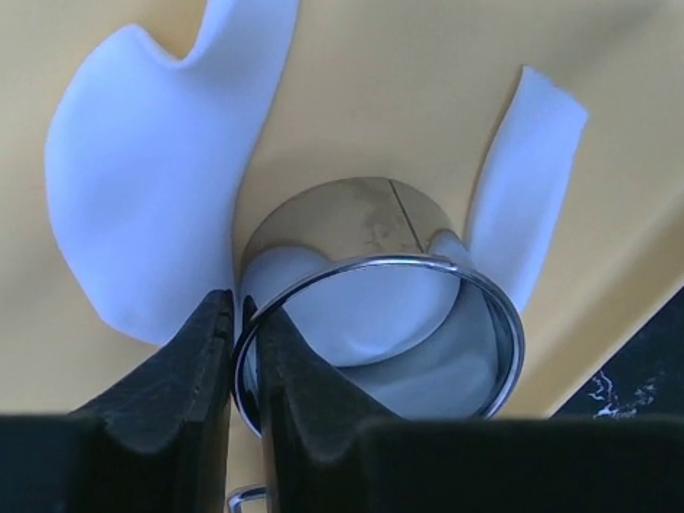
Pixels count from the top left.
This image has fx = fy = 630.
Give the 3D distance separating pixel x=135, y=204 and pixel x=189, y=271. Answer: around 22 millimetres
I want to know how far pixel x=312, y=252 is from the camera. Answer: around 134 millimetres
If I'm looking through this camera, how far away is pixel x=114, y=83? Answer: around 120 millimetres
Find the distance between pixel x=312, y=252 and pixel x=141, y=137. Answer: around 44 millimetres
Pixel x=141, y=137 vs pixel x=400, y=361, which is nearer the lens? Answer: pixel x=141, y=137
